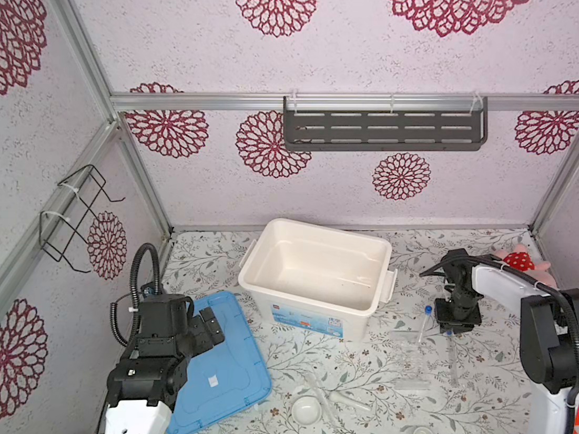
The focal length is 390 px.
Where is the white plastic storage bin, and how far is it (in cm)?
(297, 277), 111.6 cm
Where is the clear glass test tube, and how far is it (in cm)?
(338, 398), 88.4 cm
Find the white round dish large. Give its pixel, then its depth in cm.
(306, 410), 86.5 cm
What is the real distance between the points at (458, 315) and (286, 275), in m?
0.490
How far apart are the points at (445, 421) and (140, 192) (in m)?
1.011
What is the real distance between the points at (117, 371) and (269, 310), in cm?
46.9
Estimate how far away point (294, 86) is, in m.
0.934
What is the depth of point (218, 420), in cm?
85.7
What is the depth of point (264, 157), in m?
1.093
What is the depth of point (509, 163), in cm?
111.7
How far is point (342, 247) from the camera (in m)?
0.988
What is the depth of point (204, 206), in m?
1.208
